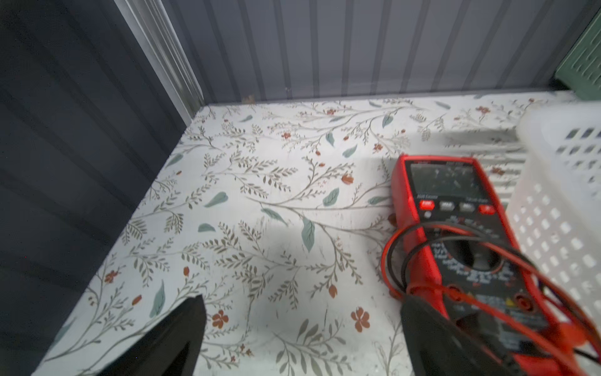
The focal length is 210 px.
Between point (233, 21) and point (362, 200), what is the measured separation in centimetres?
34.9

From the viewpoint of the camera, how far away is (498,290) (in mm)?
138

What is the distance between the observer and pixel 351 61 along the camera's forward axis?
381 millimetres

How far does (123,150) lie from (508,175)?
1.624 ft

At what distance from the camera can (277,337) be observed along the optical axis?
0.600ft

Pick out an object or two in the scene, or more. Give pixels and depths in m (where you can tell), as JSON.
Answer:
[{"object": "red multimeter", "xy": [449, 208], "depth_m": 0.181}, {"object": "basket", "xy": [559, 208]}]

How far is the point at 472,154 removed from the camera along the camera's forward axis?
28.2cm

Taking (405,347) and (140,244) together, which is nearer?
(405,347)

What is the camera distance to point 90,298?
0.221 metres

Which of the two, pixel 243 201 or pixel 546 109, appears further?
pixel 243 201

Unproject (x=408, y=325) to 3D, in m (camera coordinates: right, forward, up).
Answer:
(0.046, 0.088, -0.054)

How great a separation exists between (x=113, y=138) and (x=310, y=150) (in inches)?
10.35

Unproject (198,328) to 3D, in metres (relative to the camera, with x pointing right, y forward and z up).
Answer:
(-0.046, 0.095, -0.059)

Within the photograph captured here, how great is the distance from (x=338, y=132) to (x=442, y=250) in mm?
222

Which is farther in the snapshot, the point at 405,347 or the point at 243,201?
the point at 243,201

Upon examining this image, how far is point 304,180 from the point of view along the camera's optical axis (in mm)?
284

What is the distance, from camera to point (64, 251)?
22.3 centimetres

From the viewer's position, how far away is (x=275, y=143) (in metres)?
0.336
